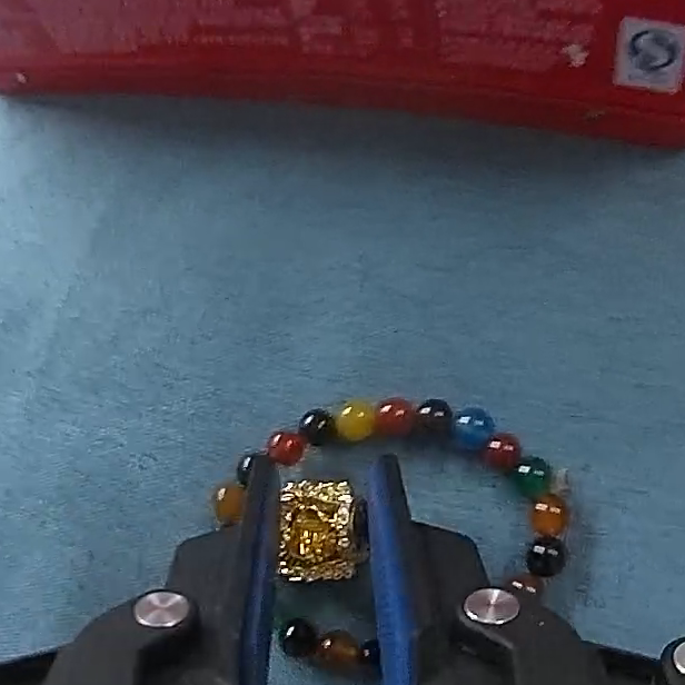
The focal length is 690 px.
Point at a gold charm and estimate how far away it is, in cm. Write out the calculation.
Position in the image: (319, 546)
Edges: (321, 480), (321, 581)
Apparent span = 581 − 480 = 101 px
True span ≈ 2.0 cm
Depth = focal length × true span / apparent span = 690 × 2.0 / 101 = 13.7 cm
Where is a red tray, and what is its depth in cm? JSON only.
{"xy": [597, 9], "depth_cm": 12.3}
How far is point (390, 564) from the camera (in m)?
0.090
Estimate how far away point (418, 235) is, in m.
0.158
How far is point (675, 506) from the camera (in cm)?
11.9
